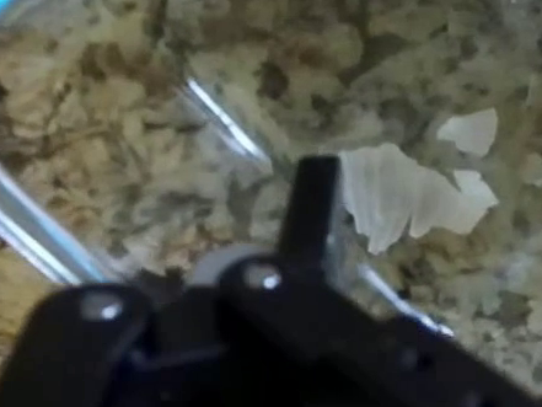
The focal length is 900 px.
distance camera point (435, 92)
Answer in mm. I'd say 207 mm.
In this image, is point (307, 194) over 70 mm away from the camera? Yes.
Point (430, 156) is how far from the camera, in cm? 21.4 cm, roughly.
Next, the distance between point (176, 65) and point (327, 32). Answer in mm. Somewhere around 36 mm.
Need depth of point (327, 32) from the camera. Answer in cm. Around 20.4 cm.
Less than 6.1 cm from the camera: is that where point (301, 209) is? No.
